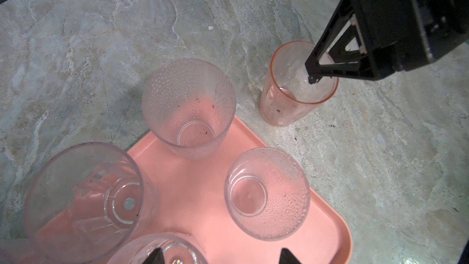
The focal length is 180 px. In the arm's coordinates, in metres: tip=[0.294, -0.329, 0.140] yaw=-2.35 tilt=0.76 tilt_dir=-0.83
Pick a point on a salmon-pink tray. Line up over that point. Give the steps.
Salmon-pink tray: pixel (244, 258)
Where the gripper would land: (216, 228)
Offset right in the picture ~ 0.033 m
Offset up in the picture ~ -0.031 m
Picture right, in the arm's axes = (cos(yaw), sin(yaw)) = (cos(-2.35), sin(-2.35)) = (-0.703, -0.711)
Picture up, in the arm's axes = (-sin(yaw), cos(yaw)) = (0.711, -0.703)
Move = offset right * picture right + offset up * picture up = 0.033 * (-0.703, -0.711) + (-0.031) * (0.711, -0.703) = (-0.045, -0.002) m
New position = tip + move = (0.294, -0.329) + (-0.045, -0.002) = (0.249, -0.331) m
Length of the move = sqrt((-0.045)**2 + (-0.002)**2) = 0.045 m
Lined up already (within 0.02 m)? 0.045 >= 0.02, so no
